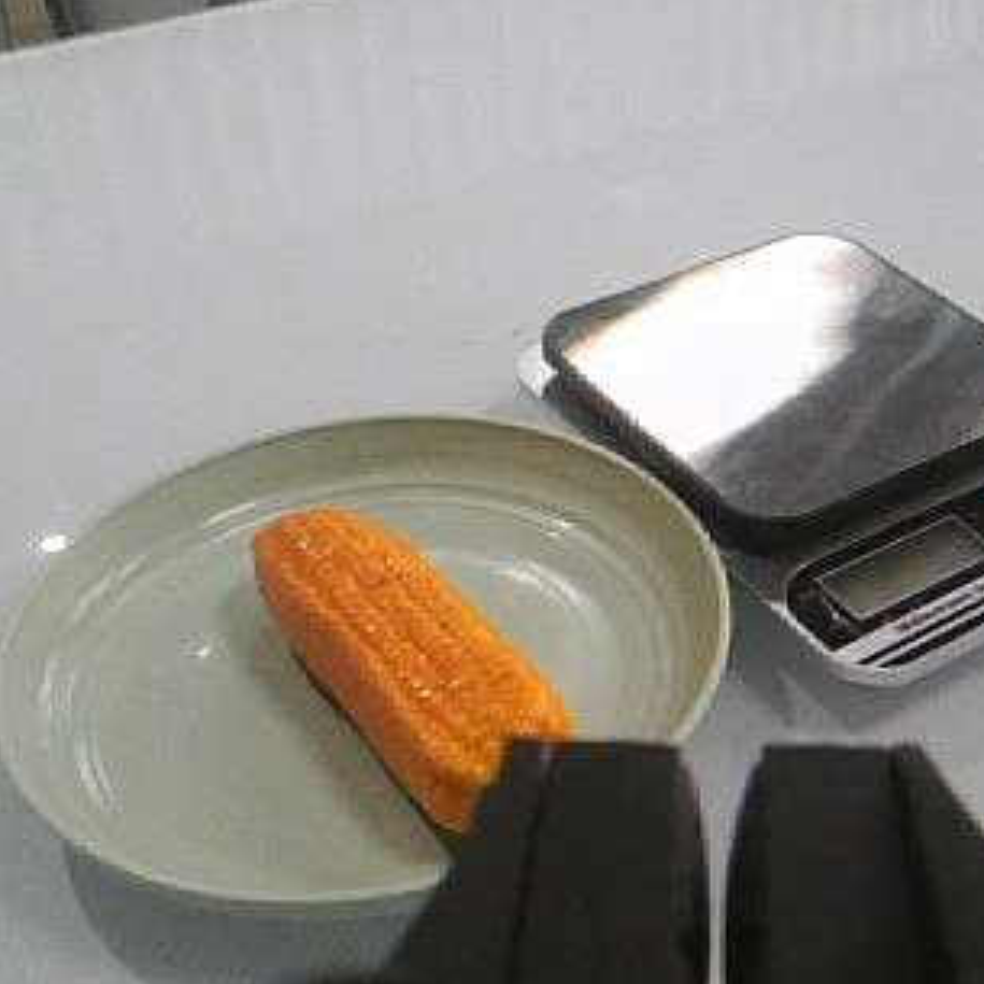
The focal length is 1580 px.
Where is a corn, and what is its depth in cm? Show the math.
Position in the image: (391, 643)
Edge pixels: (337, 705), (459, 594)
Apparent span = sqrt((459 - 337)**2 + (705 - 594)**2) = 165 px
Real span ~ 4.2 cm
Depth = focal length * real span / apparent span = 1580 * 4.2 / 165 = 40.2 cm
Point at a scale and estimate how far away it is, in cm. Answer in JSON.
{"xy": [888, 475], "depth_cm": 47.5}
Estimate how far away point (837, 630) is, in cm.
43.8
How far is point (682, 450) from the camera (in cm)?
48.3
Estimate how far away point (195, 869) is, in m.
0.387
